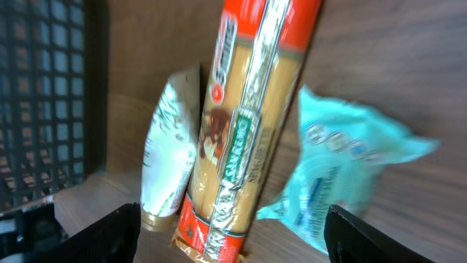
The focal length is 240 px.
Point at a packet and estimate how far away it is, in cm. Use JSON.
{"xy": [355, 141], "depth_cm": 15.2}
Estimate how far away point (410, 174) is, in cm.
16.1
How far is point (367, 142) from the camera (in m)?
0.149
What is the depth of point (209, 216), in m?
0.243
